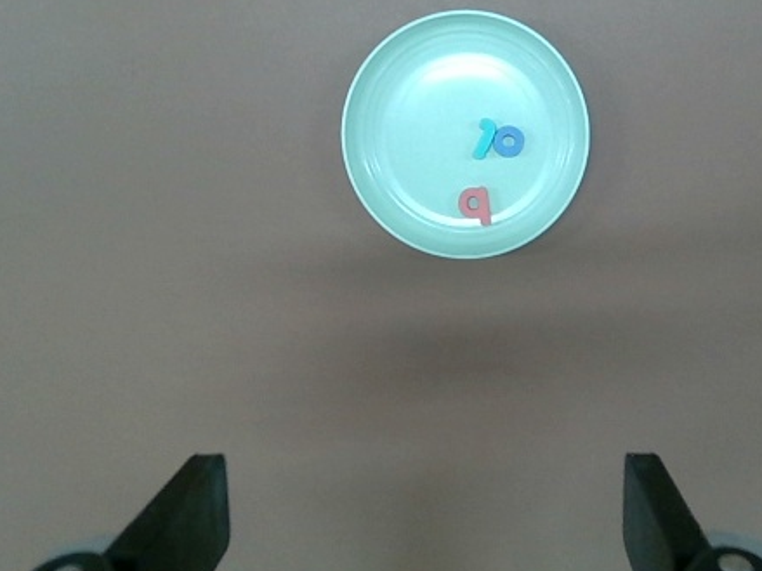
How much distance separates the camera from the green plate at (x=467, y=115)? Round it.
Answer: The green plate at (x=467, y=115) is at a depth of 22 in.
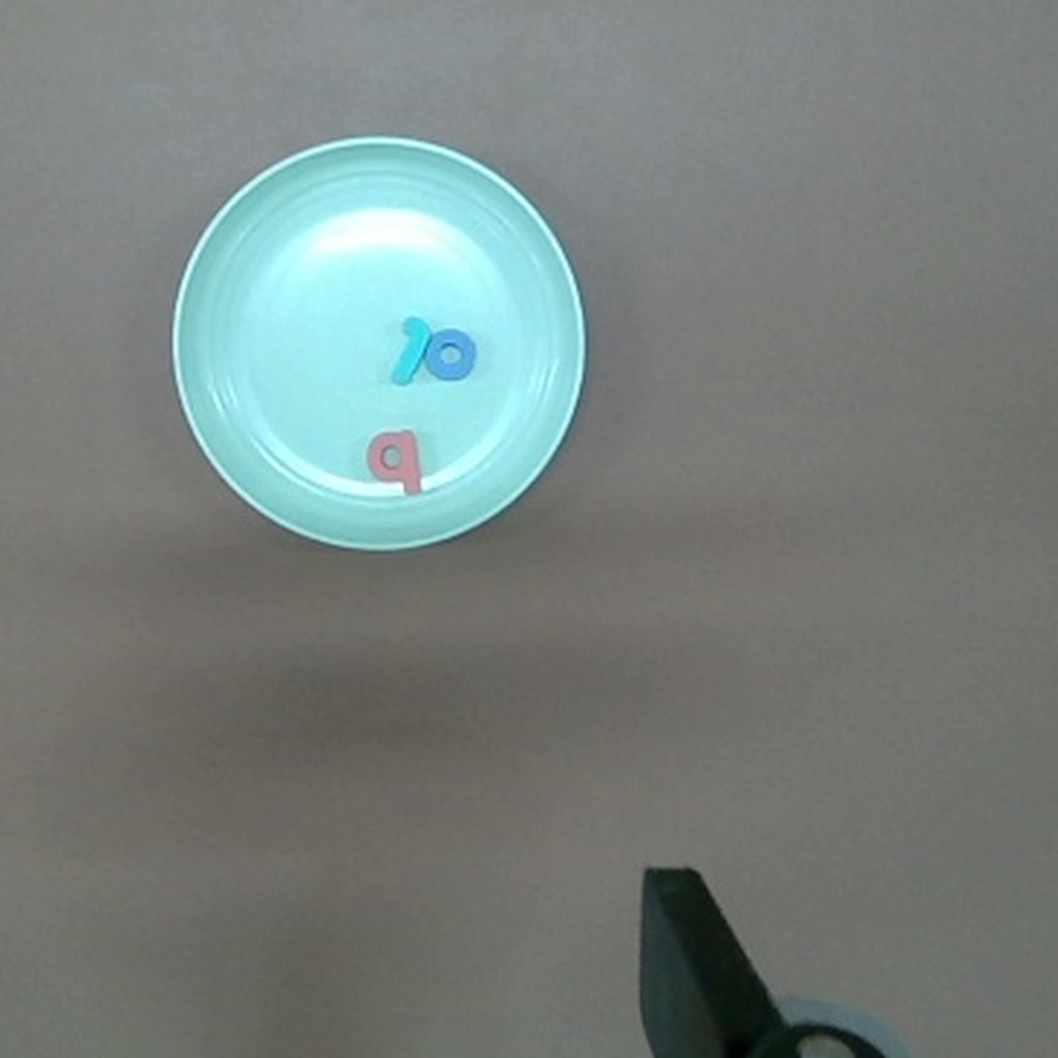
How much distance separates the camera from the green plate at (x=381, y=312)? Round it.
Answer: The green plate at (x=381, y=312) is at a depth of 22 in.
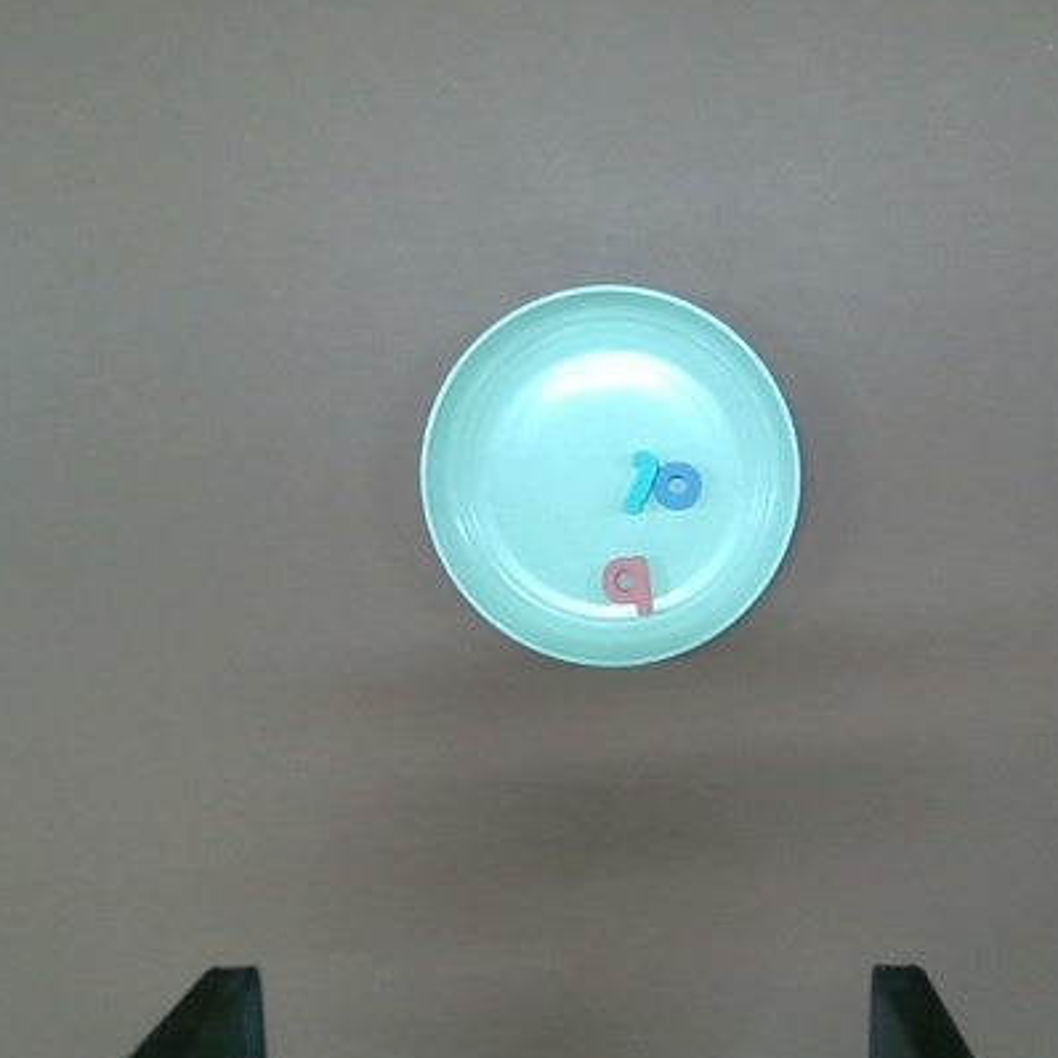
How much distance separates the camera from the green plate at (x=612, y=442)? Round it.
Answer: The green plate at (x=612, y=442) is at a depth of 22 in.
